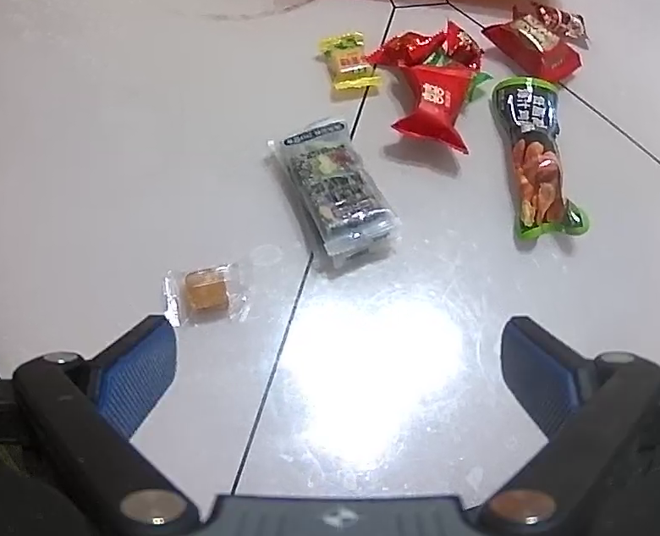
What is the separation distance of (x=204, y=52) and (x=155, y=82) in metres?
0.04

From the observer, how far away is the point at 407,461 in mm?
304

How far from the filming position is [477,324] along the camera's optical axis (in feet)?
1.11

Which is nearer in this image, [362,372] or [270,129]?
[362,372]

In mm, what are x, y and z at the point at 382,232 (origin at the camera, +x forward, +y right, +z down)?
(335, 28, -19)

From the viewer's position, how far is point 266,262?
1.135 feet

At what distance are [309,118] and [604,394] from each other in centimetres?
32.8

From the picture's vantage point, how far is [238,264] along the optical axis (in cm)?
34.3

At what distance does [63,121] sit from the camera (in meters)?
0.38

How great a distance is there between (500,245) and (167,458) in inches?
8.63

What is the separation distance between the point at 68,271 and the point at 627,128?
38.4 centimetres

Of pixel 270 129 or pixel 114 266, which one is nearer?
pixel 114 266

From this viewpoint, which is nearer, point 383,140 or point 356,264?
point 356,264

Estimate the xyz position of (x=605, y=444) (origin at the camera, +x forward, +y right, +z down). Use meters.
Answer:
(0.074, 0.035, 0.024)

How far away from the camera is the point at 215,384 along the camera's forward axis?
31.3 cm

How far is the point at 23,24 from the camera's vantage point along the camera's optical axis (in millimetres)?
410

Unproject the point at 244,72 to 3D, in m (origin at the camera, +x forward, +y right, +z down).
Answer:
(0.404, -0.057, -0.129)

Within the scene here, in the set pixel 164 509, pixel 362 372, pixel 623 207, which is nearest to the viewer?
pixel 164 509

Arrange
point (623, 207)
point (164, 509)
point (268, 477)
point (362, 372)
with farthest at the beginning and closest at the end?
point (623, 207), point (362, 372), point (268, 477), point (164, 509)

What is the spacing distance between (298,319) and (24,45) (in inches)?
11.21

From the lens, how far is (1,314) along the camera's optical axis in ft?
1.03

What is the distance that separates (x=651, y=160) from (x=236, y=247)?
0.957 feet

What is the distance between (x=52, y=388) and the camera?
8.9 centimetres
